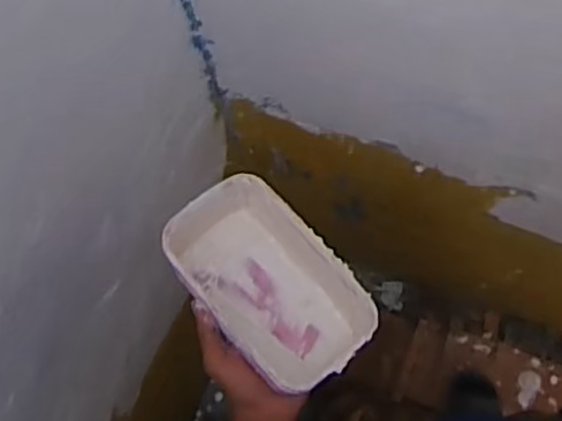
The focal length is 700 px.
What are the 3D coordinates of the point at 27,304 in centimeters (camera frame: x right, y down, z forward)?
(-24.0, 8.9, 66.3)

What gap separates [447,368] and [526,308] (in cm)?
26.5

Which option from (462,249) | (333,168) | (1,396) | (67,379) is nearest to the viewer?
(1,396)

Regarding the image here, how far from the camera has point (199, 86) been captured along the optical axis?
2.979 feet

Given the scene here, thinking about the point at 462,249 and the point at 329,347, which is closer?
the point at 329,347

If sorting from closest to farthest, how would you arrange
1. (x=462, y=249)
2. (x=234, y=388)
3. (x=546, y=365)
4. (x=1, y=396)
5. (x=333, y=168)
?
(x=234, y=388)
(x=1, y=396)
(x=333, y=168)
(x=462, y=249)
(x=546, y=365)

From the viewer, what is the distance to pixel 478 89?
746 millimetres

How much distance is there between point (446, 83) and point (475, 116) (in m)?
0.059

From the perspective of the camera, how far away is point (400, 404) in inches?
61.50

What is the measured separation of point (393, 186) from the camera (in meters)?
1.223

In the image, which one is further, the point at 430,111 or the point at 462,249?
the point at 462,249

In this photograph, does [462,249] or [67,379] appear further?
[462,249]

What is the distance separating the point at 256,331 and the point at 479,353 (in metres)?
1.002

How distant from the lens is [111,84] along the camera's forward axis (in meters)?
0.675

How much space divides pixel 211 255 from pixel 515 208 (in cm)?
50.3

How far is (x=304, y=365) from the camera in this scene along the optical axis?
0.638 m

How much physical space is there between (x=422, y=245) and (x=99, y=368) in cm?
66.7

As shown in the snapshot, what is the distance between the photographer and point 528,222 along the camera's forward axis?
999mm

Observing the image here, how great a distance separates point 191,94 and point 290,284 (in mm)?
344

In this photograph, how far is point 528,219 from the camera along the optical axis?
3.240ft

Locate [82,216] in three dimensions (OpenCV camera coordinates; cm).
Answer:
(-20.1, 0.6, 71.0)

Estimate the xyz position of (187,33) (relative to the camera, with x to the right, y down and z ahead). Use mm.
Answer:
(-108, -204, 806)

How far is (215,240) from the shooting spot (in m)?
0.668
